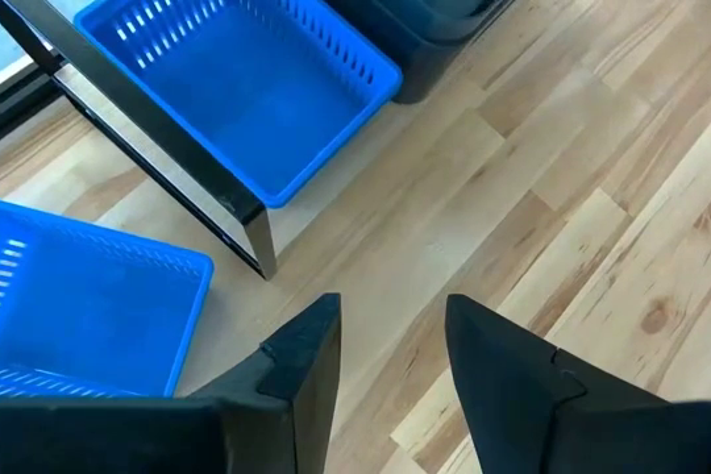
How far are the gripper fingertips from the loose blue basket @ x=58, y=303?
[a] 0.296m
[b] 1.246m
[c] 0.608m
Answer: a
